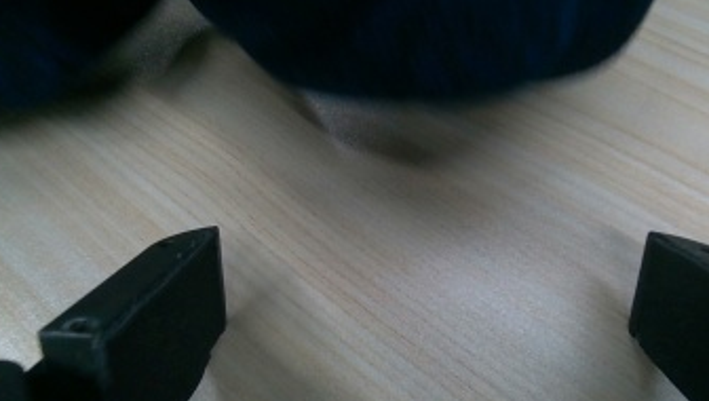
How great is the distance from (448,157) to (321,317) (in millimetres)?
53

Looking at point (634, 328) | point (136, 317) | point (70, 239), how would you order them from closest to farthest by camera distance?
point (136, 317), point (634, 328), point (70, 239)

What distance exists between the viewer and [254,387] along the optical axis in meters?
0.097

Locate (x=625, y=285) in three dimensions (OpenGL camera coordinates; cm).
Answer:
(6.3, -2.0, -10.2)

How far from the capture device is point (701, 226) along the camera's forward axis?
108 mm

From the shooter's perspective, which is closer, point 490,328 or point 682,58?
point 490,328

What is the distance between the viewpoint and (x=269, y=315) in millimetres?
104

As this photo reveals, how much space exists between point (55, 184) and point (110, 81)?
0.036 m

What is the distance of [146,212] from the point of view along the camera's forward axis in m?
0.118

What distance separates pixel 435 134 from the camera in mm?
125

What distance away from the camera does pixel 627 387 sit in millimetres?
92

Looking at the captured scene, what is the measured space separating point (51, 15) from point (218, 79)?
1.64 inches

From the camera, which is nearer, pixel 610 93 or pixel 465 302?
pixel 465 302

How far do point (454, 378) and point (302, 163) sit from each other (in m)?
0.065

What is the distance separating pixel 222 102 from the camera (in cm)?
13.4

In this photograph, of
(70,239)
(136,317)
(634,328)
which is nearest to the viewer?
(136,317)

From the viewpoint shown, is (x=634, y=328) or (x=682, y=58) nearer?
(x=634, y=328)

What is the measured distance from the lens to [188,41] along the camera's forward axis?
14.7 cm

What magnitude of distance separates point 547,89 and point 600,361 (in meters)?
0.076

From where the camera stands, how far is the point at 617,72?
132mm

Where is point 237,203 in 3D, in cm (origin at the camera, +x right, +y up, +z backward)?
(-2.9, -0.1, -11.8)

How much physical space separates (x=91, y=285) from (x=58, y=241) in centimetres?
1.6

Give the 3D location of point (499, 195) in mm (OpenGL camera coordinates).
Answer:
(37, 1, -115)
